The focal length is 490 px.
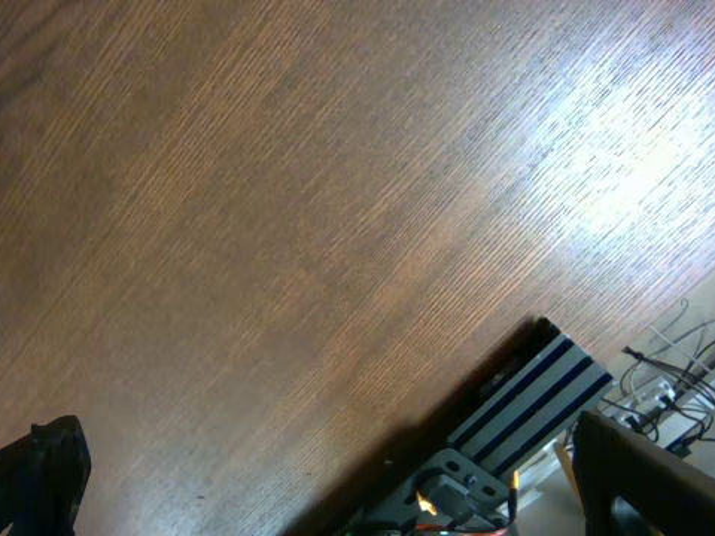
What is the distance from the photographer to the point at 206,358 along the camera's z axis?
0.307m

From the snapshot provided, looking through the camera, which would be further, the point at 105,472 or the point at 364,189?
the point at 105,472

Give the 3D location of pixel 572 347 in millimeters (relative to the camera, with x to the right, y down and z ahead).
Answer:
(129, 48, 301)

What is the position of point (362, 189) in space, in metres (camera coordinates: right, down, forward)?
(0.002, -0.045, 0.278)

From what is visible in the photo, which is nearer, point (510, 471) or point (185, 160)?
point (185, 160)

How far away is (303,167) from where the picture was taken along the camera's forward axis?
271 mm

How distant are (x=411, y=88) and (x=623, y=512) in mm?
225

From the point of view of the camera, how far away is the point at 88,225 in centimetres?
27.0

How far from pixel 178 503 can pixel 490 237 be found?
0.291 metres

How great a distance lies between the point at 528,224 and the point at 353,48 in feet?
0.468

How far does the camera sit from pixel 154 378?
0.308 m

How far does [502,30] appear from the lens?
25.7 cm

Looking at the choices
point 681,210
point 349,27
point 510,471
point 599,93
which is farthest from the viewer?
point 510,471

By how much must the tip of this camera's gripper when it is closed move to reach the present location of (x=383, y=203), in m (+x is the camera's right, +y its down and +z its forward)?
(0.022, -0.072, 0.188)

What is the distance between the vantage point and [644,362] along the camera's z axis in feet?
3.687

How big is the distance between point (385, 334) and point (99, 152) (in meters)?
0.201

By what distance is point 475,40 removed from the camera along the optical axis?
0.843 ft

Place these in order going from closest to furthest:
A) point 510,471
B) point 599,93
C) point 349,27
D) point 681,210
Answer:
point 349,27, point 599,93, point 681,210, point 510,471

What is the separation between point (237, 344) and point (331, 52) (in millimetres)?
182

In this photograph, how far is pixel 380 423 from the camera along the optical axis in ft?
1.104

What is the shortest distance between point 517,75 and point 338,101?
9.7 centimetres

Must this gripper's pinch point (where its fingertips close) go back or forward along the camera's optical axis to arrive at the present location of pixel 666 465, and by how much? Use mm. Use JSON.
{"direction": "back", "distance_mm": 19}

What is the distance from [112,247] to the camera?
0.904 ft

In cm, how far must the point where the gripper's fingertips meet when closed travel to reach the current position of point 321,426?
25.0

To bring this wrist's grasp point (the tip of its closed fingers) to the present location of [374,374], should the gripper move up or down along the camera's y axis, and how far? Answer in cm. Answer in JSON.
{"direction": "down", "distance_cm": 3.6}

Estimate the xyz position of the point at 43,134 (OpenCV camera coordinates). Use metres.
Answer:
(-0.172, -0.073, 0.250)

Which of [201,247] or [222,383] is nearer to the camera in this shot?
[201,247]
